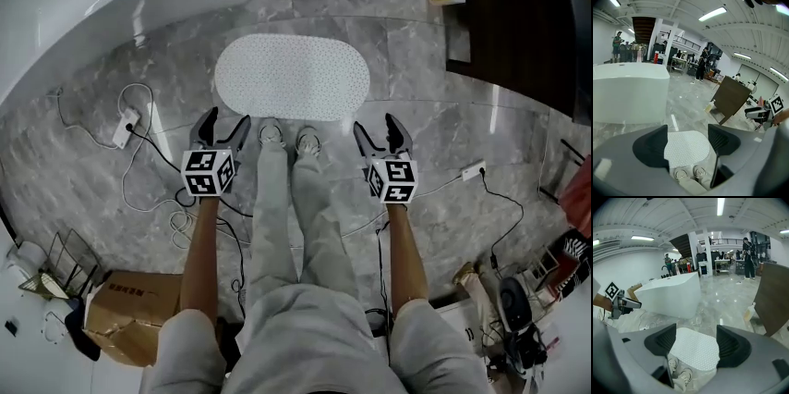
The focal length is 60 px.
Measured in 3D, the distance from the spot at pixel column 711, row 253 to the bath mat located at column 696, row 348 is 3.84 m.
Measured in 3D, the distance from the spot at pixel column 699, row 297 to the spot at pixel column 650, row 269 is 3.97 m.
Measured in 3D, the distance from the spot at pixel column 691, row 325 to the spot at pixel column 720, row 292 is 1.07 m.
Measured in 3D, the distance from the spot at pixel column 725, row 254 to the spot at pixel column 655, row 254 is 4.61 m.
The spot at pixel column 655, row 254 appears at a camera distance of 3.38 m.
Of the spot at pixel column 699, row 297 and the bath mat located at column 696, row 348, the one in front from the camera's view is the bath mat located at column 696, row 348.
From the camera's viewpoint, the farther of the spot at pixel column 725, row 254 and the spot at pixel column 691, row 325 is the spot at pixel column 725, row 254.
